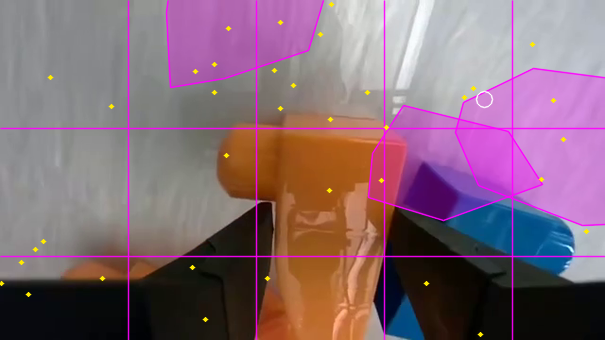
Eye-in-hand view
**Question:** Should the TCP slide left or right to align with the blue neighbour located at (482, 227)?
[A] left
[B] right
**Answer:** B

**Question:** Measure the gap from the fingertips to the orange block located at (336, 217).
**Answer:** 0.015 metres

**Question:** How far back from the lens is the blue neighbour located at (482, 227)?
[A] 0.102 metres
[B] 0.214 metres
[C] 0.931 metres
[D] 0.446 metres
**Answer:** A

